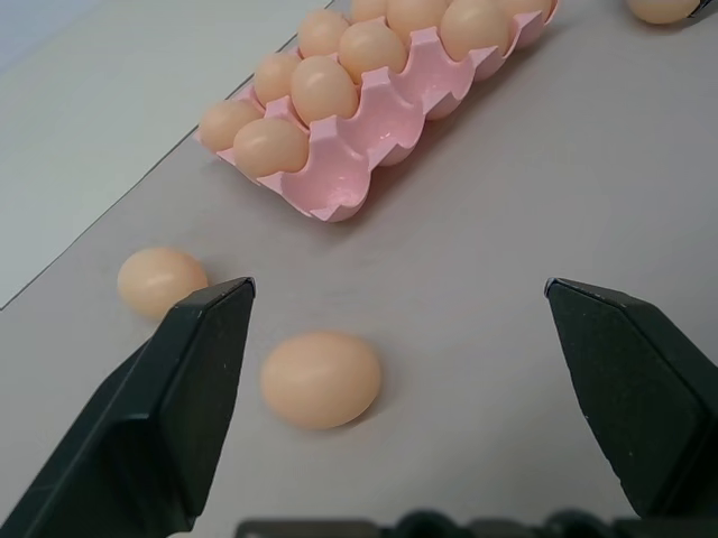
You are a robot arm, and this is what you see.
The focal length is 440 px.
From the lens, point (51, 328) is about 25.9 centimeters away.
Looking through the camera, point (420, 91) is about 26.7 centimeters away.
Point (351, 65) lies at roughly 26.7 centimeters from the camera.
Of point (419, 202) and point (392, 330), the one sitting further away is point (419, 202).
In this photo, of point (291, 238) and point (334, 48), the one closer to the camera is point (291, 238).
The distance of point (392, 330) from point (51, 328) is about 20.8 centimeters.
